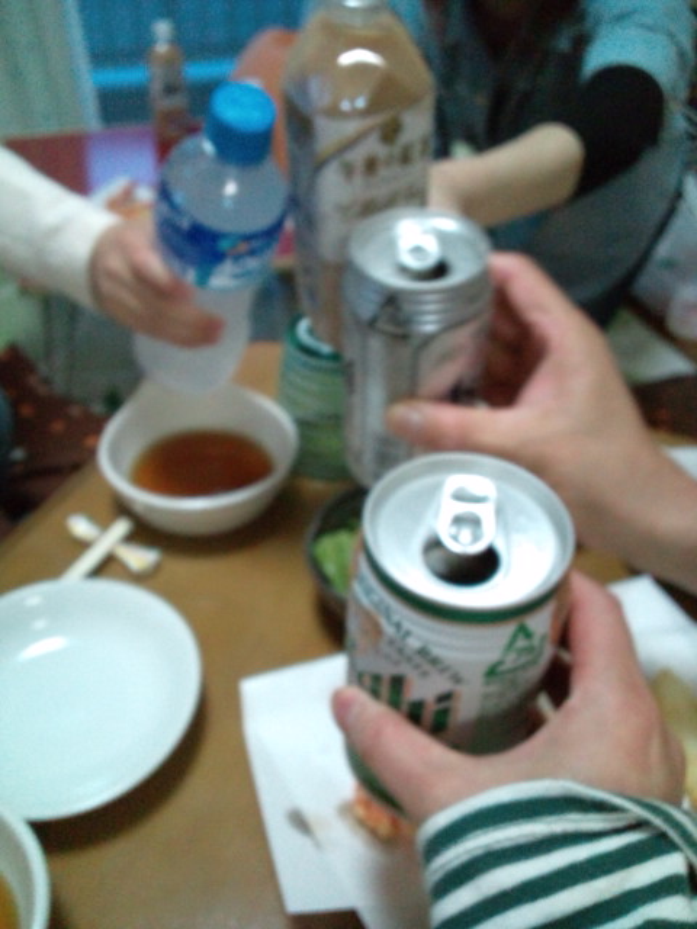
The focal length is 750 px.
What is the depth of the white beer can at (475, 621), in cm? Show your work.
Edge pixels: (469, 452), (471, 754)
Actual span: about 9.6 cm
Span in the image = sqrt((471 - 469)^2 + (754 - 452)^2) = 302 px
Distance = focal length * actual span / span in the image = 750 * 9.6 / 302 = 23.8 cm
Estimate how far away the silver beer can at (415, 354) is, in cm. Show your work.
Edge pixels: (373, 215), (373, 485)
Actual span: about 12.8 cm
Span in the image = 485 - 215 = 270 px
Distance = focal length * actual span / span in the image = 750 * 12.8 / 270 = 35.6 cm
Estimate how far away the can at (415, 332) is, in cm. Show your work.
Edge pixels: (370, 216), (368, 488)
Actual span: about 13.0 cm
Span in the image = sqrt((370 - 368)^2 + (488 - 216)^2) = 272 px
Distance = focal length * actual span / span in the image = 750 * 13.0 / 272 = 35.8 cm
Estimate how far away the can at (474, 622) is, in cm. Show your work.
Edge pixels: (461, 452), (461, 750)
Actual span: about 9.5 cm
Span in the image = 750 - 452 = 298 px
Distance = focal length * actual span / span in the image = 750 * 9.5 / 298 = 23.9 cm
